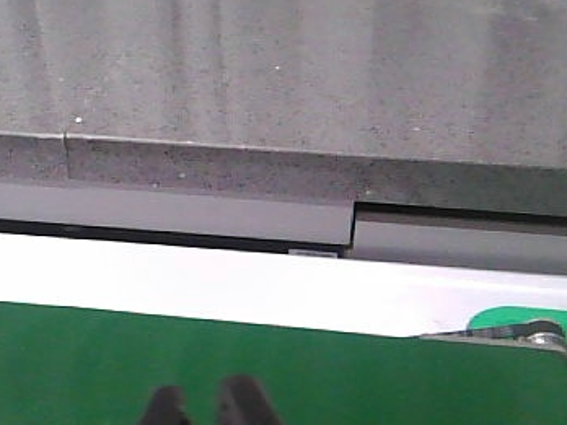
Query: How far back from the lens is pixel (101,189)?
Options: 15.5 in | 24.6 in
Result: 24.6 in
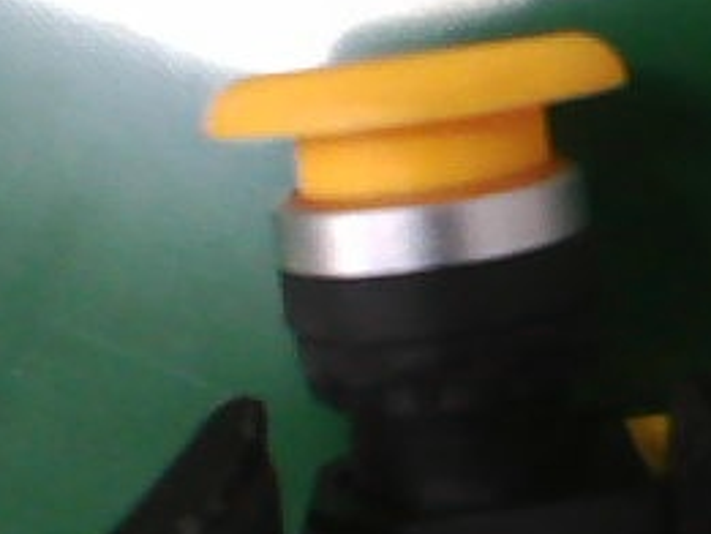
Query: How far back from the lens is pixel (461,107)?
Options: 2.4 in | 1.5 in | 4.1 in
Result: 4.1 in
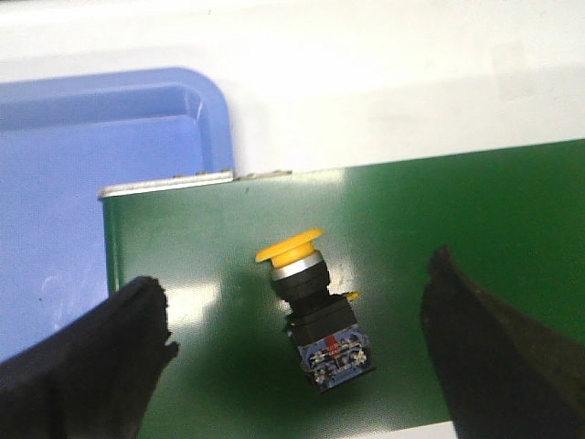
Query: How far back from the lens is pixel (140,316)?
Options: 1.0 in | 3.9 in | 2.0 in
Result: 3.9 in
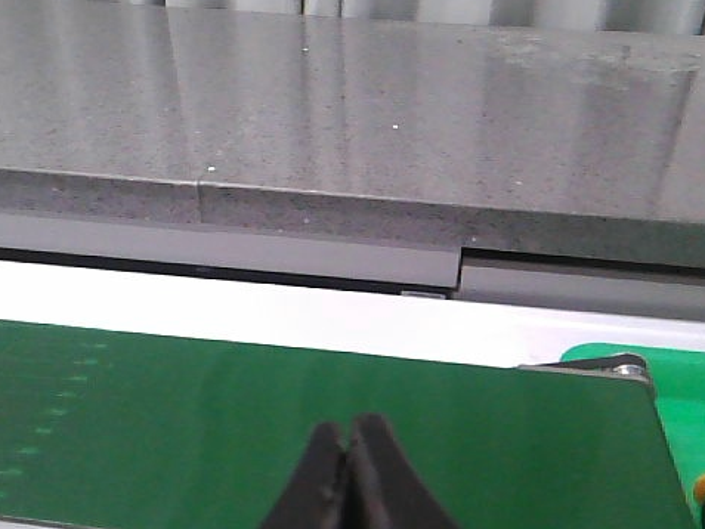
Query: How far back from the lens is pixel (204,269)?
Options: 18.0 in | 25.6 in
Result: 25.6 in
